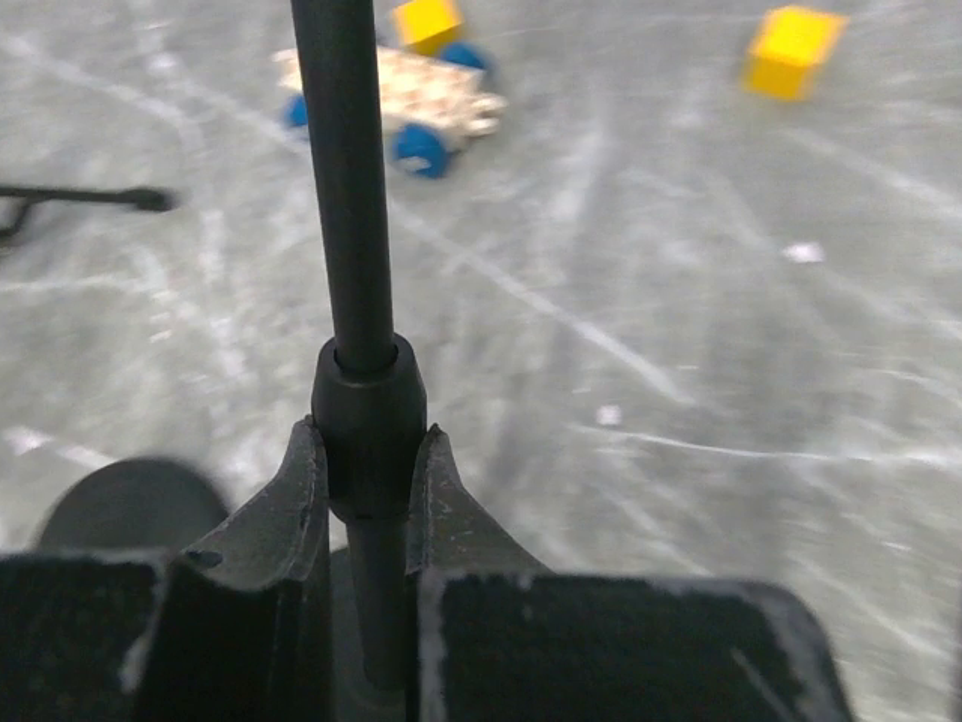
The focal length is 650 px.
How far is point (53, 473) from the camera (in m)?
0.333
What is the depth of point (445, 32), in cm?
31.7
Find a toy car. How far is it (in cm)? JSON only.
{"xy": [436, 106], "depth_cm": 29.9}
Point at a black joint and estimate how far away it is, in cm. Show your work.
Position in the image: (366, 405)
Edges: (321, 434), (425, 424)
Size in the image = √((425 − 321)² + (434 − 424)²) = 104 px
True size ≈ 2.1 cm
Distance from the camera = focal length × true size / size in the image = 650 × 2.1 / 104 = 13.1 cm
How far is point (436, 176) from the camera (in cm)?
32.0
